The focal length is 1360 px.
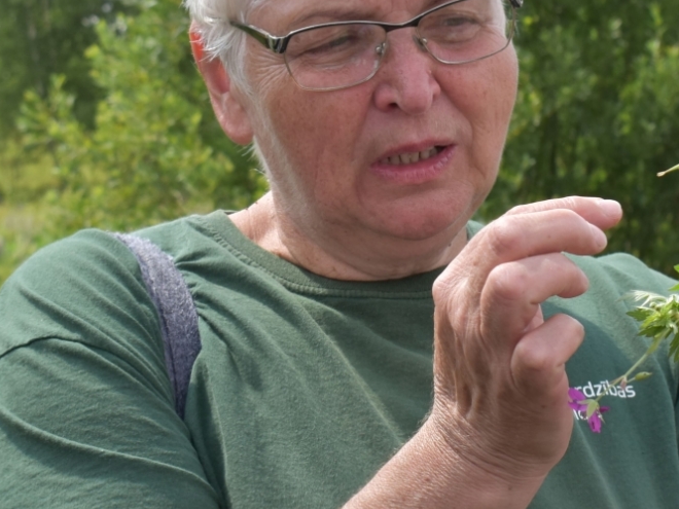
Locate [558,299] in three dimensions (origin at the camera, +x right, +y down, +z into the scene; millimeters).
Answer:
(332, 69, 2043)

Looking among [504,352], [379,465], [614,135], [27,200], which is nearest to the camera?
[504,352]

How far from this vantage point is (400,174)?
6.22ft

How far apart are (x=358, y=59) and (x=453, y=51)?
14cm

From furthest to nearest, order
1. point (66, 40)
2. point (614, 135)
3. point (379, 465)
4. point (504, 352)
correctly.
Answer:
point (66, 40) > point (614, 135) > point (379, 465) > point (504, 352)

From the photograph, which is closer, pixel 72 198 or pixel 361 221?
pixel 361 221

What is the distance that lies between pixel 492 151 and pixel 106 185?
3.35 metres

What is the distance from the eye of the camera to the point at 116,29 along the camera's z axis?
22.2ft

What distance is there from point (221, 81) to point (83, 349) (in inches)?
25.0

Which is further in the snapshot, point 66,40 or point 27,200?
point 66,40

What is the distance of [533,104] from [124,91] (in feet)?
5.29

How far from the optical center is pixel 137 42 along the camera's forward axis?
16.2 feet

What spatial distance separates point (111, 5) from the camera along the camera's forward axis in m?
27.2

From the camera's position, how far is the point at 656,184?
4.57 meters

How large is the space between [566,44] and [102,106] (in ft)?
6.12

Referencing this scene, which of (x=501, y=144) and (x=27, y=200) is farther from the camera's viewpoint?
(x=27, y=200)

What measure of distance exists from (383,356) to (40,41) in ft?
92.6

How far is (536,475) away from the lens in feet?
4.75

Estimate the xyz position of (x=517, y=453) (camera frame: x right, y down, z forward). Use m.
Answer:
(0.19, 0.21, 1.43)

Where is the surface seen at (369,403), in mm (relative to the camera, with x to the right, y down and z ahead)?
(41, 198, 1809)

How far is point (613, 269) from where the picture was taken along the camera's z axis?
212 centimetres

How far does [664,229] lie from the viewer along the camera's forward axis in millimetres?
4414

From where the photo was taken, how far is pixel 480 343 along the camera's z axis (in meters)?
1.40
